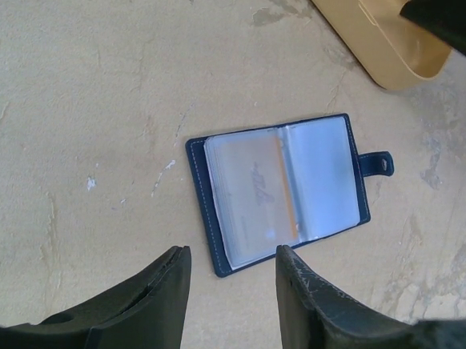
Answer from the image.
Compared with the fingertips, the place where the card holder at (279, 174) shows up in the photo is higher.
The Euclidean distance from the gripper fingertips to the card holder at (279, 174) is 13.6 cm.
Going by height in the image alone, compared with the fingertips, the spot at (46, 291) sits lower.
